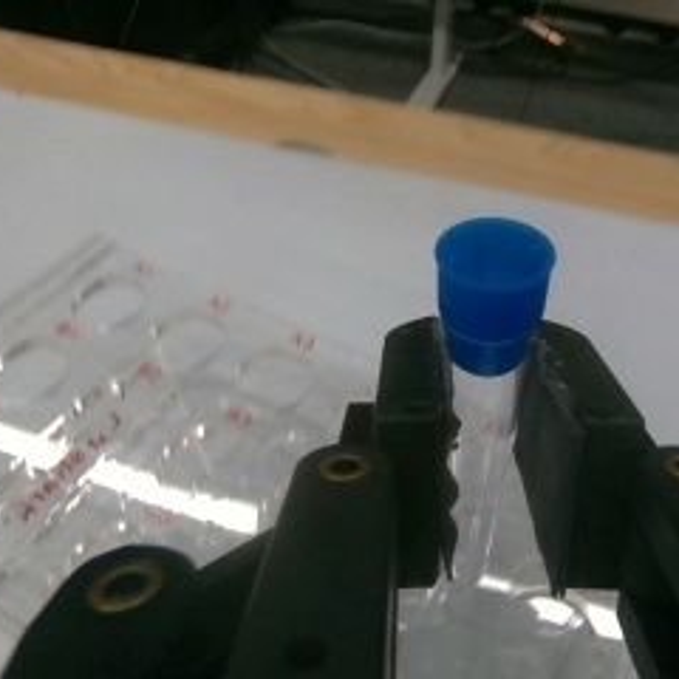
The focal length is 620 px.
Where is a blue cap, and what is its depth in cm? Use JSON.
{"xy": [493, 253], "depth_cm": 6.9}
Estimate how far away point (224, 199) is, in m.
0.29
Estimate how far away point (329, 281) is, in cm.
25.4
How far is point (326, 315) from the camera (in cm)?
24.2
